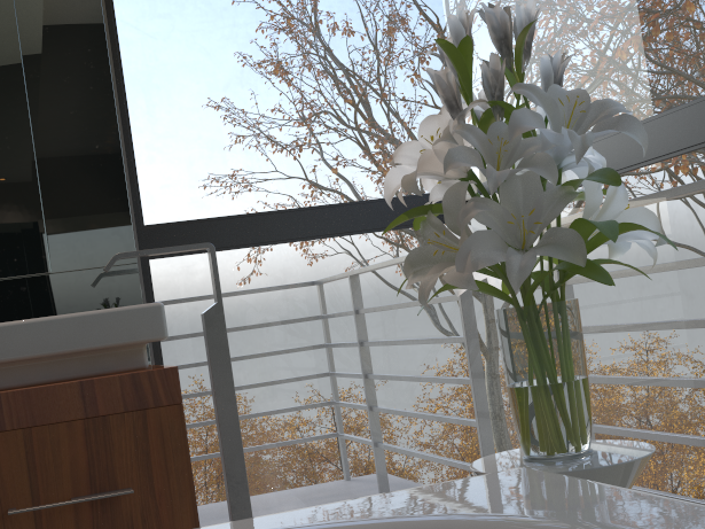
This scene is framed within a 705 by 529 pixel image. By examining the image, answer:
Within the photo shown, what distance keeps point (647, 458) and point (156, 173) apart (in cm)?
395

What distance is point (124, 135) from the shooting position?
2.71 meters

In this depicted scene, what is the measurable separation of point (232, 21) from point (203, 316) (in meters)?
3.37

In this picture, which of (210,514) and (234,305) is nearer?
(234,305)

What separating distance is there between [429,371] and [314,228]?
2795 mm

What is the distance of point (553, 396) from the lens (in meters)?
1.68

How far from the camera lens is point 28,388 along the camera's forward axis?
2120mm

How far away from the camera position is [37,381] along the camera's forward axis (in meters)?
2.23

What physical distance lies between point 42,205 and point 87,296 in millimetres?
263

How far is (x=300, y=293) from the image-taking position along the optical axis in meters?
5.35

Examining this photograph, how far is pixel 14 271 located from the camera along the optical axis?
256cm

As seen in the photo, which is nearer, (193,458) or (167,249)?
(167,249)

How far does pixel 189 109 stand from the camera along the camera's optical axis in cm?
532

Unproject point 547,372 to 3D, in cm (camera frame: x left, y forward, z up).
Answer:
(-32, 169, -18)

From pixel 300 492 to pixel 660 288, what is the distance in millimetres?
4944

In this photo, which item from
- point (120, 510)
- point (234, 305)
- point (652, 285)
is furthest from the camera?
point (234, 305)

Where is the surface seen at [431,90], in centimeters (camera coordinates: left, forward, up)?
(-44, 587, 99)

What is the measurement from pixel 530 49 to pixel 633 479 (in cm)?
75

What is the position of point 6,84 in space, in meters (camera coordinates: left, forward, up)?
(0.90, 2.60, 0.47)

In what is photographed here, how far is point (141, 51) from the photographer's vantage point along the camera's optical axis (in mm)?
5254

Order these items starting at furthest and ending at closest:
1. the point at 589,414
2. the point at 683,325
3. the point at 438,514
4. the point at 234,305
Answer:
the point at 683,325 > the point at 234,305 > the point at 589,414 > the point at 438,514

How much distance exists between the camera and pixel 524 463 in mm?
1724

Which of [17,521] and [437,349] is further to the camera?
[437,349]
